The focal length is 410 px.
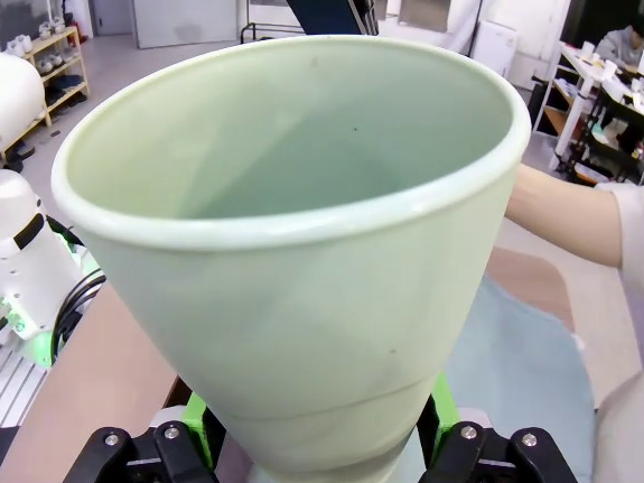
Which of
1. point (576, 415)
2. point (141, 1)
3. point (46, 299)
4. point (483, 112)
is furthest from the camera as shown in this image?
point (141, 1)

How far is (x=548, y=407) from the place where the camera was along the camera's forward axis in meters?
0.37

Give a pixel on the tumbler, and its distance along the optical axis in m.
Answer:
(288, 239), 0.045 m

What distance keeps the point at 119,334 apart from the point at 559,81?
2.94 m

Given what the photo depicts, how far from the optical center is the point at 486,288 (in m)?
0.48

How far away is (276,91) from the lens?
10.6 cm

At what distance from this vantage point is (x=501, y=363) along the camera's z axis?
0.41m

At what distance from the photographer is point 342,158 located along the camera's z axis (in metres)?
0.12

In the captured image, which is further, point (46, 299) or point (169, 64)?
point (169, 64)

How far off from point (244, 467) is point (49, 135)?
9.396 ft

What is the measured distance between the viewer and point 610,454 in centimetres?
29.1

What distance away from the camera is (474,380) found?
1.239 feet

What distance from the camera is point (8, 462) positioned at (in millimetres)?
280

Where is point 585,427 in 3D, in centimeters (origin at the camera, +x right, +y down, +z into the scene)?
(29.4, 20.3, 35.1)

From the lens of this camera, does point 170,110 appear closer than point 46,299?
Yes

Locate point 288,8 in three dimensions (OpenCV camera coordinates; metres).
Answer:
(-0.298, -2.124, 3.282)

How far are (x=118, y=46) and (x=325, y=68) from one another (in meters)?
4.58

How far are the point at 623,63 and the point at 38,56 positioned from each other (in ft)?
13.96
